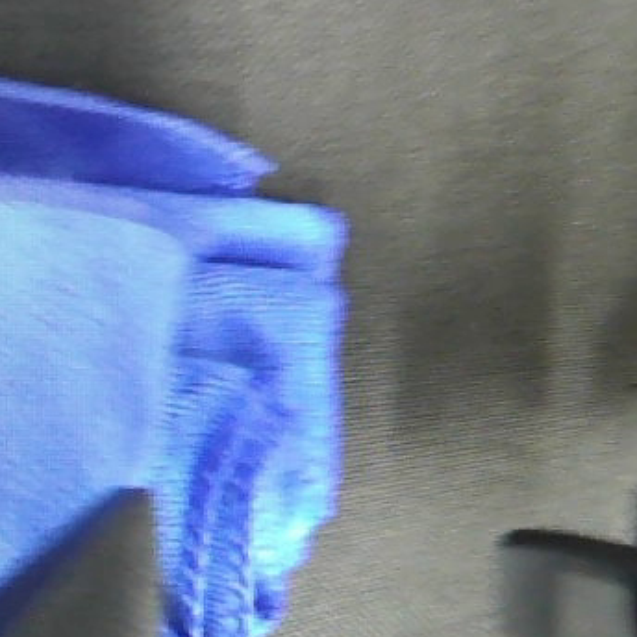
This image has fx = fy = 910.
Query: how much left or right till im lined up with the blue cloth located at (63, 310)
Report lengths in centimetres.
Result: My estimate is 6.4 centimetres left.
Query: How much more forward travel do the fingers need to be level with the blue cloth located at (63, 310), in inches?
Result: It's 2.7 inches.
